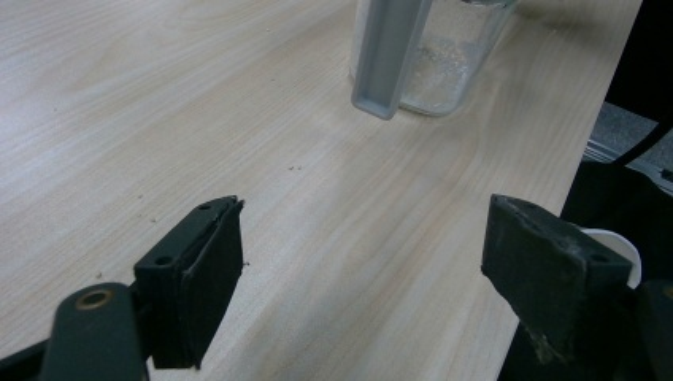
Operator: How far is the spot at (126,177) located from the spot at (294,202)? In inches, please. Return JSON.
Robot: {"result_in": 3.0}
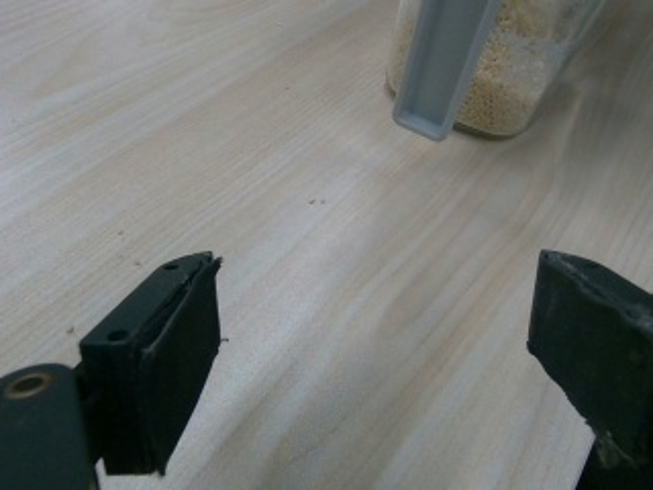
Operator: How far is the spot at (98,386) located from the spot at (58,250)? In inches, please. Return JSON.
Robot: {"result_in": 4.0}
